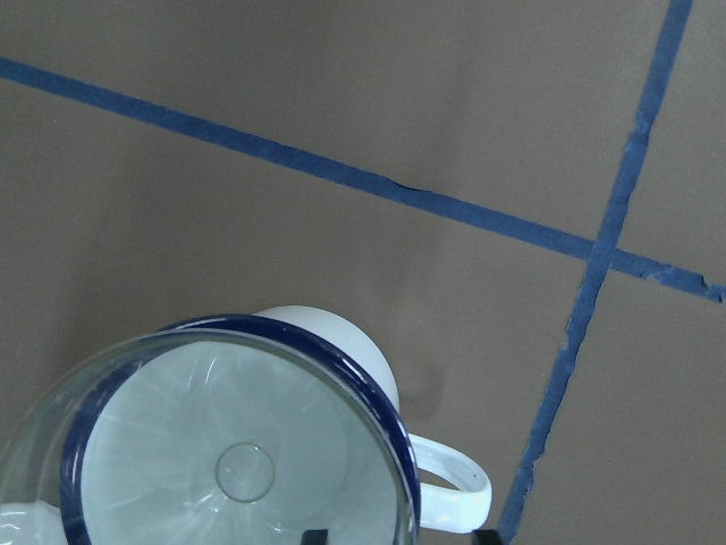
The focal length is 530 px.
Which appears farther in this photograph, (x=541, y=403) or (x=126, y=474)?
(x=541, y=403)

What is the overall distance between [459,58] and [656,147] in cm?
9.8

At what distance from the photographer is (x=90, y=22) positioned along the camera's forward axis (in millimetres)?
254

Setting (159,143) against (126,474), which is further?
(159,143)

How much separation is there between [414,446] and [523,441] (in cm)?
5.6

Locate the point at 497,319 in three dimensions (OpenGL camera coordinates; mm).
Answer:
(63, -21, -247)

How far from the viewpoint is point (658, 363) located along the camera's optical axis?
0.243 meters

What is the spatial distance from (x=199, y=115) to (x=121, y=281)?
8.9 cm

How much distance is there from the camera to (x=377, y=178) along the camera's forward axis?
9.76 inches

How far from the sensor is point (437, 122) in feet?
0.804

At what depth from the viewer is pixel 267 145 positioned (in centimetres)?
25.1

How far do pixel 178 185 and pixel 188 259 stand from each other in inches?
1.41

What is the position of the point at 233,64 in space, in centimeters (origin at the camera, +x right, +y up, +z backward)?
(-6.2, 10.0, -25.0)

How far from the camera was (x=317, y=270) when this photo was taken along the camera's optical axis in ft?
0.827

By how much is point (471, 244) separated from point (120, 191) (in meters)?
0.171

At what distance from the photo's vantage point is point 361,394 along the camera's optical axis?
171 mm

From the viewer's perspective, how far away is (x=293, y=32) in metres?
0.248

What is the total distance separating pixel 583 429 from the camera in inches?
9.71

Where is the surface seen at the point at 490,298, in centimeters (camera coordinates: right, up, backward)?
(5.9, -1.0, -24.7)

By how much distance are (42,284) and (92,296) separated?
2.7 cm

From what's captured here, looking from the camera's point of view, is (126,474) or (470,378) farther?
(470,378)
